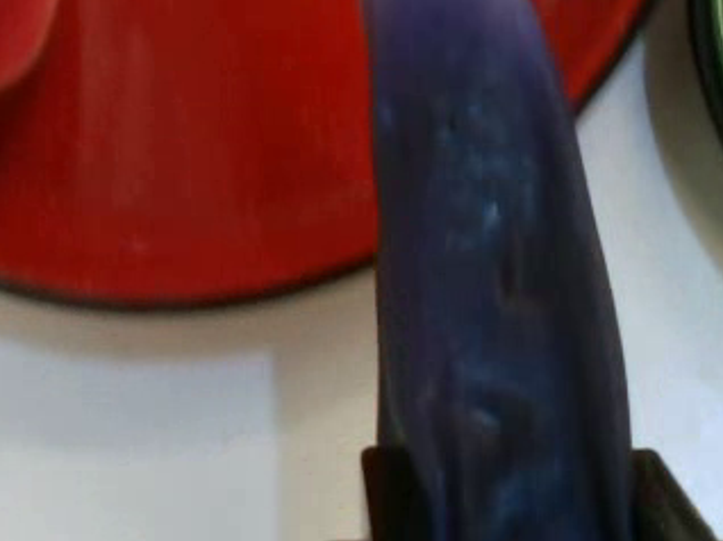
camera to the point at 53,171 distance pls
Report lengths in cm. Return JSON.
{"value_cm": 35.7}
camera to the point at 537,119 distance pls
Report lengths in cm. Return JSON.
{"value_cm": 17.3}
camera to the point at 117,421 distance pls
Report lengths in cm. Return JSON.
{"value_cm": 34.2}
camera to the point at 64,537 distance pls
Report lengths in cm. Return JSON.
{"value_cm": 33.5}
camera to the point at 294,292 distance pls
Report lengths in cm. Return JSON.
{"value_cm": 31.8}
